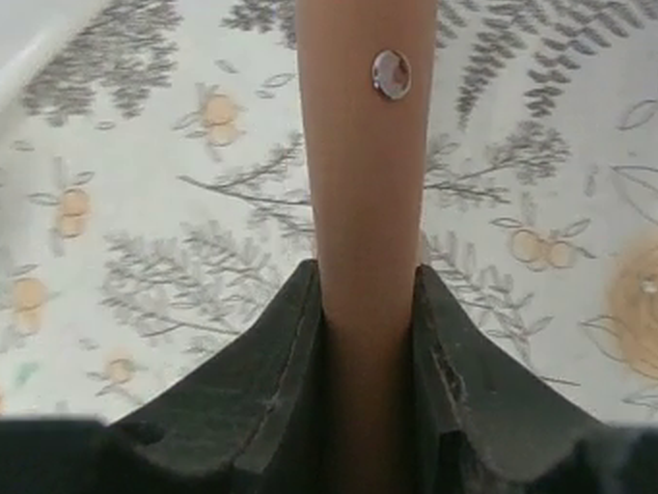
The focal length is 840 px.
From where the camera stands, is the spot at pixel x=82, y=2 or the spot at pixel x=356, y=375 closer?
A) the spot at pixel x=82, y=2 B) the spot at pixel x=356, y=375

B)

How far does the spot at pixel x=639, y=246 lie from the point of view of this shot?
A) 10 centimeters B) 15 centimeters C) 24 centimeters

C)

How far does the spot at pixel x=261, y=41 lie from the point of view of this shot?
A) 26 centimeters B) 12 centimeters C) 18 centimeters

A)

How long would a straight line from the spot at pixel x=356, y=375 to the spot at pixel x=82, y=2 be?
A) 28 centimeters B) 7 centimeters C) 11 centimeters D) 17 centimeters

D)

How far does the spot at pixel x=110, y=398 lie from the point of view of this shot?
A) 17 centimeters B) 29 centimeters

B)

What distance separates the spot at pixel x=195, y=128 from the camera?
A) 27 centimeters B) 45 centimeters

A)

